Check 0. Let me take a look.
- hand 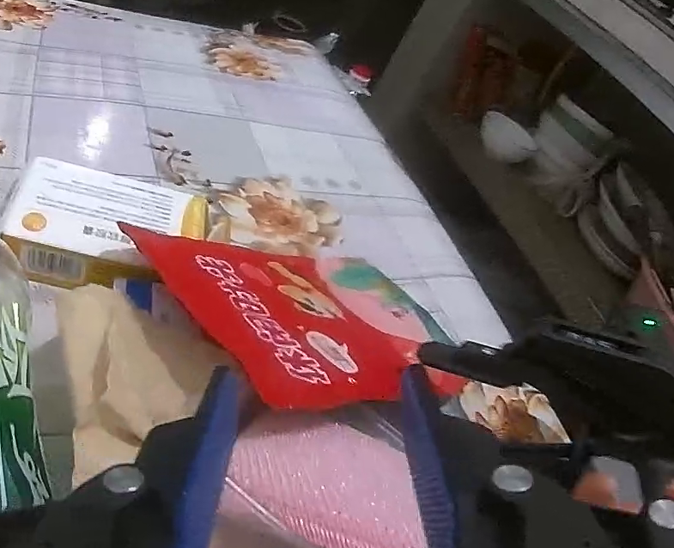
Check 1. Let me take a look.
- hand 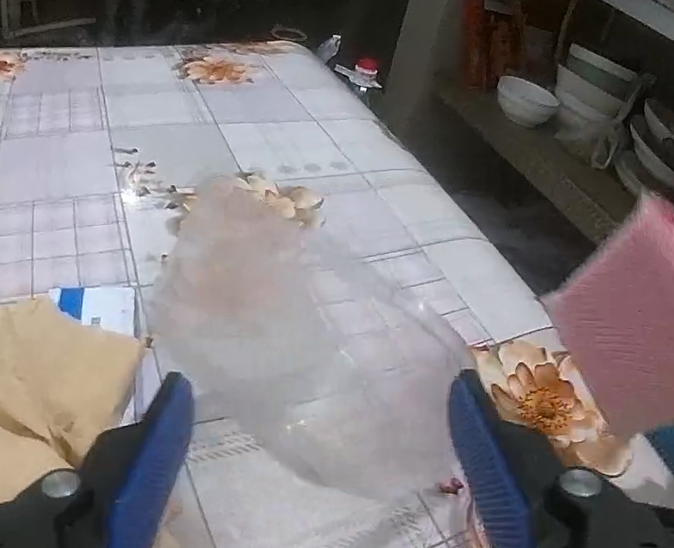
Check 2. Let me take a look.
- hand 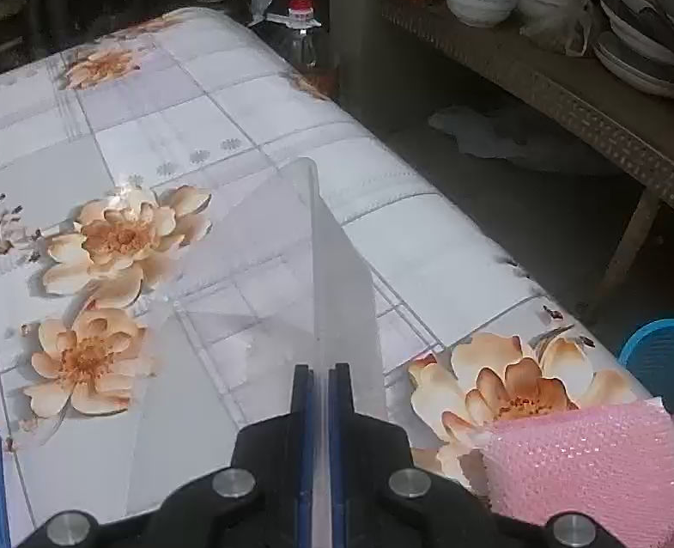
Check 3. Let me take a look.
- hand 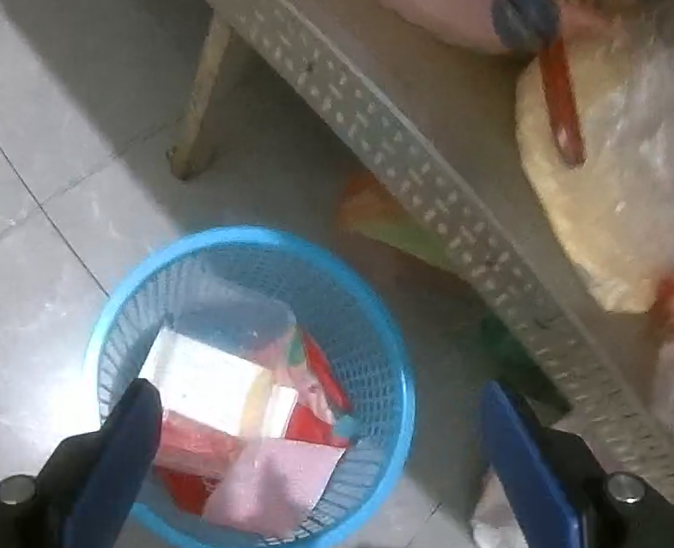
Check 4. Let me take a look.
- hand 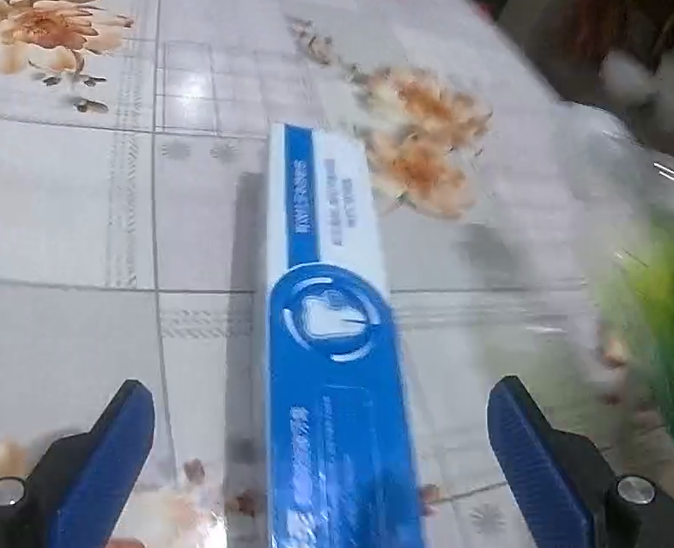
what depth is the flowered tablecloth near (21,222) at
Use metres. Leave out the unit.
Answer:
0.184
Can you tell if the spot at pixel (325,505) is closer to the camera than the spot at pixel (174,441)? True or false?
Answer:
true
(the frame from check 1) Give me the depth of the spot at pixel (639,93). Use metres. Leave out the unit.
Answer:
0.823
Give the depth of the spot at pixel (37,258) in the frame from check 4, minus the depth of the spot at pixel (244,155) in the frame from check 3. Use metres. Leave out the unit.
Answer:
-0.480
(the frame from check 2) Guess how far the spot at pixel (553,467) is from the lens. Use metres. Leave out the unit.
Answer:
0.170
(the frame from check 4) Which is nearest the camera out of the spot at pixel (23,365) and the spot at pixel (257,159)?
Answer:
spot at pixel (23,365)
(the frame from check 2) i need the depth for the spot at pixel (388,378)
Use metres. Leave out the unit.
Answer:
0.230
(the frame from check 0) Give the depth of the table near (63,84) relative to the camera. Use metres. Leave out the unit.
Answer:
0.385
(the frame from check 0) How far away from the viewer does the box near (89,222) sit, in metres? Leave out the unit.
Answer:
0.265
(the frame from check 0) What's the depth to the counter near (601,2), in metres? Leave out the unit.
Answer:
0.653
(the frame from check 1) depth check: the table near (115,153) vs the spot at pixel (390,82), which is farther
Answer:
spot at pixel (390,82)
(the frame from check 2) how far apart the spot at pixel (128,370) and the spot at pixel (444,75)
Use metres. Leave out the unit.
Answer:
1.094
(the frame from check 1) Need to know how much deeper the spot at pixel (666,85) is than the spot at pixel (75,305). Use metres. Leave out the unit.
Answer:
0.732
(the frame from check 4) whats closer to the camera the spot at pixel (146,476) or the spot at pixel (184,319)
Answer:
spot at pixel (146,476)
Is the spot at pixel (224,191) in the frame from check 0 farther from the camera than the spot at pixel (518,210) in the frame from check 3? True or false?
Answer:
true
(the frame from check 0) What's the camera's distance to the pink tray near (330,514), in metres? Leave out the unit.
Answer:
0.162
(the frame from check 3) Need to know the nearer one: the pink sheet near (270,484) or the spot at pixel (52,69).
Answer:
pink sheet near (270,484)
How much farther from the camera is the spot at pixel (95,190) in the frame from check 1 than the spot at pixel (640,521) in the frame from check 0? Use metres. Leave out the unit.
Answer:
0.277
